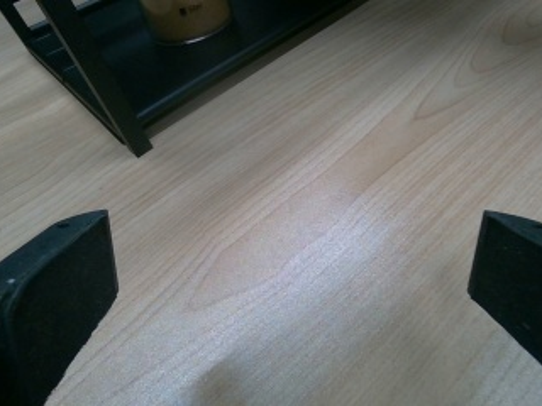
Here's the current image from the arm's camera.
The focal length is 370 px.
Question: What depth does the camera see the point at (205, 131) at? Reply in plain English.
Answer: In this image, the depth of the point at (205, 131) is roughly 122 mm.

Question: Could you estimate how far the point at (109, 388) is from the camera? Reply in plain English.
Answer: The z-distance from the camera to the point at (109, 388) is 69 mm.

Question: Any idea how far the point at (459, 279) is from the point at (63, 51)? Reply in plain English.
Answer: The point at (63, 51) lies at a distance from the point at (459, 279) of about 190 mm.

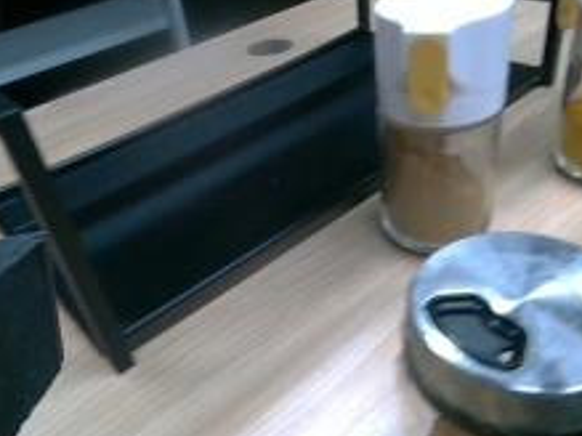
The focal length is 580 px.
Question: What depth does the camera see the point at (415, 62) at? Reply in plain English.
Answer: In this image, the depth of the point at (415, 62) is roughly 184 mm.

Question: Could you estimate how far the point at (309, 136) is from the camera? Reply in plain English.
Answer: The z-distance from the camera to the point at (309, 136) is 302 mm.

Question: Any idea how far the point at (104, 35) is from the point at (128, 30)? Reply in plain English.
Answer: The point at (128, 30) lies at a distance from the point at (104, 35) of about 92 mm.

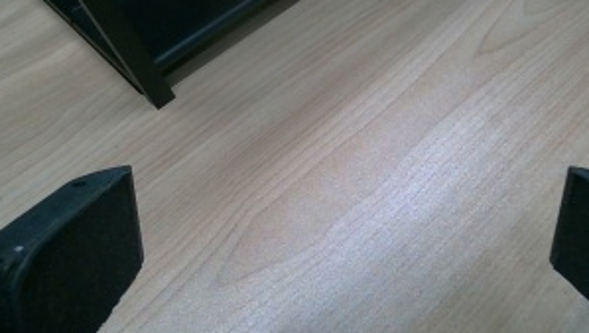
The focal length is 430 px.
Question: What depth does the camera see the point at (345, 121) at? Reply in plain English.
Answer: In this image, the depth of the point at (345, 121) is roughly 99 mm.

Question: Could you estimate how far the point at (422, 144) is from the camera? Reply in plain English.
Answer: The z-distance from the camera to the point at (422, 144) is 89 mm.

Question: Any idea how far the point at (10, 91) is from the point at (225, 272)? Reply in plain English.
Answer: The point at (225, 272) lies at a distance from the point at (10, 91) of about 119 mm.

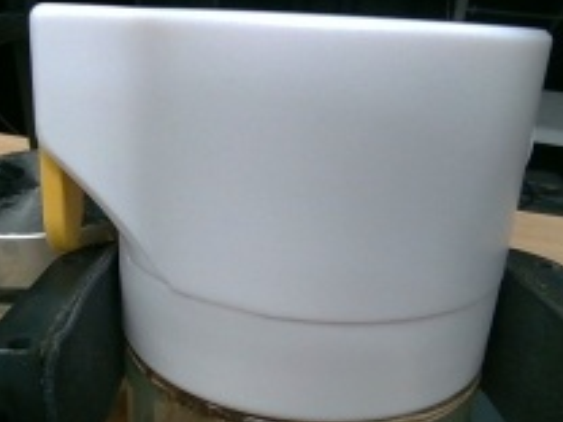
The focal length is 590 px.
Question: What depth does the camera see the point at (347, 44) at? Reply in plain English.
Answer: In this image, the depth of the point at (347, 44) is roughly 55 mm.

Question: Could you estimate how far the point at (515, 355) is from the camera? Reply in plain English.
Answer: The z-distance from the camera to the point at (515, 355) is 82 mm.

Question: Any idea how far the point at (320, 288) is from the point at (217, 269)? Reply in plain English.
Answer: The point at (217, 269) lies at a distance from the point at (320, 288) of about 12 mm.

